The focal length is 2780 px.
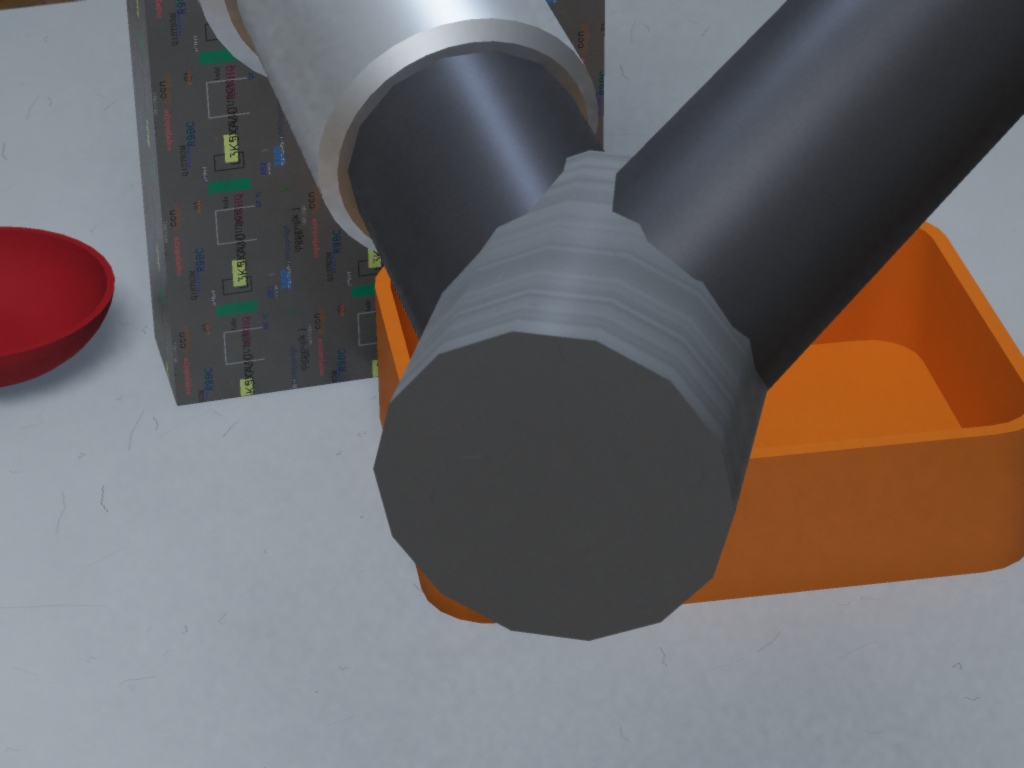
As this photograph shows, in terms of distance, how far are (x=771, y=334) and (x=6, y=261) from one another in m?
0.719

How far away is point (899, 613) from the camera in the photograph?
0.955 m

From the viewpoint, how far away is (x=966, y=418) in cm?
104.4

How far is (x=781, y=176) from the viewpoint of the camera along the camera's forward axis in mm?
463

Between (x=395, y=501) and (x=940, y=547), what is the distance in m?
0.543

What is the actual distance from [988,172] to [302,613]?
43.5 cm

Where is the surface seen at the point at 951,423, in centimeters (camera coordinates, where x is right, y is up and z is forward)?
(16.6, -1.5, 105.4)

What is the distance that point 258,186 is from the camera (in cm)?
103.4

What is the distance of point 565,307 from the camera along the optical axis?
0.437 meters

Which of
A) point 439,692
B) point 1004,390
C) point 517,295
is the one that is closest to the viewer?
point 517,295

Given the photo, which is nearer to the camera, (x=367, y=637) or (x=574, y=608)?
(x=574, y=608)

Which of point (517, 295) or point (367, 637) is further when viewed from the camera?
point (367, 637)

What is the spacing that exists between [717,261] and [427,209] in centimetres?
5.7

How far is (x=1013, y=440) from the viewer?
3.115 ft

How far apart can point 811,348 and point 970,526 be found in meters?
0.157

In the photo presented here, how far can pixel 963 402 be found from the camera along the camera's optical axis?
3.431 feet

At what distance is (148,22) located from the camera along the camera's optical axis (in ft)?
3.244

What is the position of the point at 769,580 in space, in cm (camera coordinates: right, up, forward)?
(8.9, -6.8, 96.2)

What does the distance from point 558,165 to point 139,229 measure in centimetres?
73.5

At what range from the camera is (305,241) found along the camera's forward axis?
3.447ft

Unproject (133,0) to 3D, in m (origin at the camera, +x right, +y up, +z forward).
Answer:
(-0.138, 0.140, 1.017)

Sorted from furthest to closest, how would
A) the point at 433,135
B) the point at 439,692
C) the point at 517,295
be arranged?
the point at 439,692 → the point at 433,135 → the point at 517,295

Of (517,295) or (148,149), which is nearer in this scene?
(517,295)
